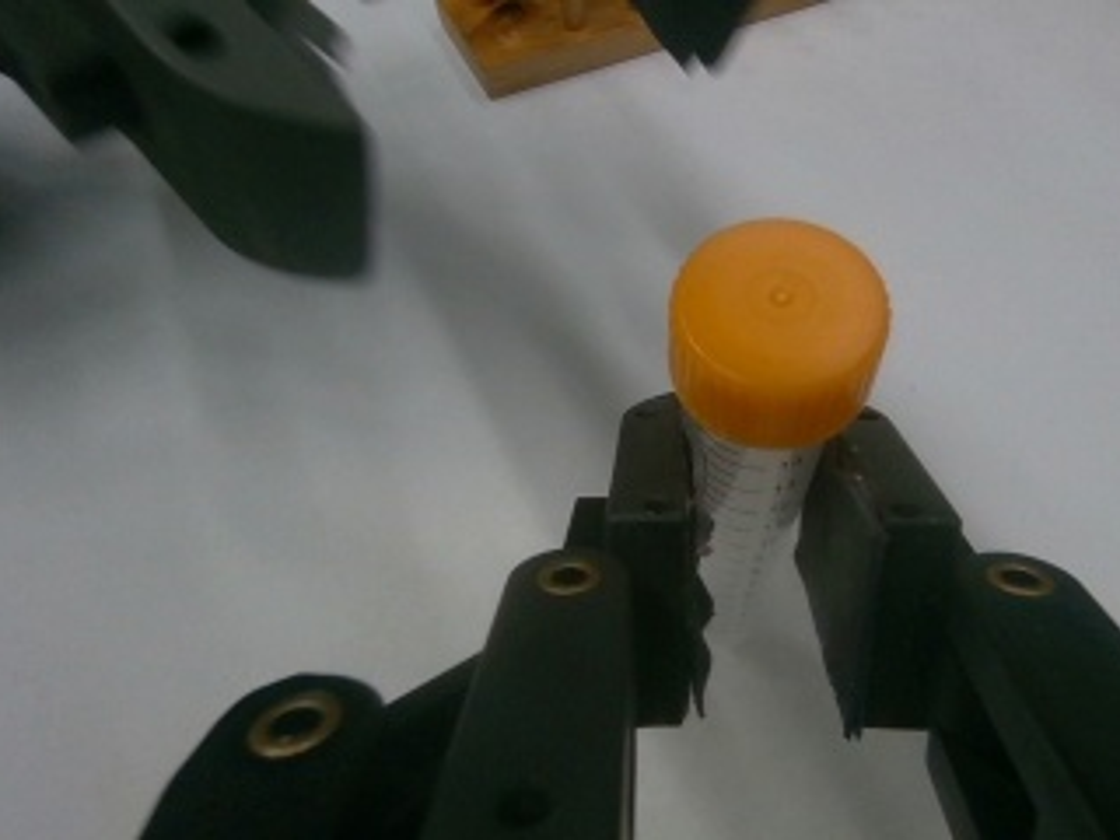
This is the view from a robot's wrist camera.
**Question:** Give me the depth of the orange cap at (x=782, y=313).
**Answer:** 0.057 m

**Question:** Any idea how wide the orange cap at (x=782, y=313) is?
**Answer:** 0.016 m

